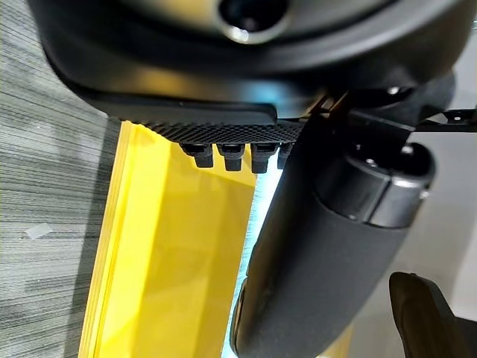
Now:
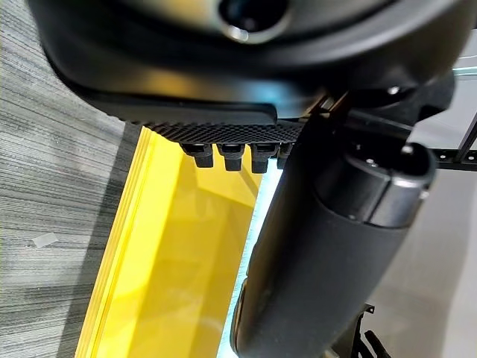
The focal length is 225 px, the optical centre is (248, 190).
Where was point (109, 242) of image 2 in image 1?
[103, 230]
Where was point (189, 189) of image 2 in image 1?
[183, 170]
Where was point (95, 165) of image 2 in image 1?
[83, 150]
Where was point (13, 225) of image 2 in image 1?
[2, 218]
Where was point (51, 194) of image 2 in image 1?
[39, 183]
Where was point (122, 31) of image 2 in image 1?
on the gripper
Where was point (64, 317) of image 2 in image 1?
[68, 306]
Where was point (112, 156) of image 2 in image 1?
[100, 139]
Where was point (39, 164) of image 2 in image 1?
[21, 151]
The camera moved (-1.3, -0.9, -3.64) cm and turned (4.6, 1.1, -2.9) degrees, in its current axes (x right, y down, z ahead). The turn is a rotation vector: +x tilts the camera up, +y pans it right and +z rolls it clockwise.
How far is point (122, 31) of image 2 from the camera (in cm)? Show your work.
In image 1: it moves with the camera, so can't triangulate
Estimated depth ≈ 4.2 cm
